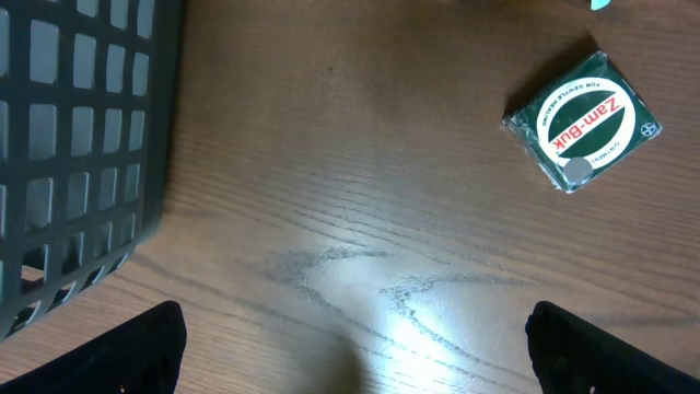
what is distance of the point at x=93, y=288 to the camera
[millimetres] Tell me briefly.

330 mm, roughly.

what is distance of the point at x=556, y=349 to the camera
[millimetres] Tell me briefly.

82 mm, roughly.

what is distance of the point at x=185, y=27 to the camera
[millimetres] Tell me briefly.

273 mm, roughly.

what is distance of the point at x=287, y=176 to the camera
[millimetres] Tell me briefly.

279 mm, roughly.

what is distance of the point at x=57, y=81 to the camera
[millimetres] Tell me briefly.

168 mm, roughly.

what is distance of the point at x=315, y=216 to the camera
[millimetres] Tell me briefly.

280 mm, roughly.

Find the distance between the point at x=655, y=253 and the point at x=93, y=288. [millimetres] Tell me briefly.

Roughly 463 mm.

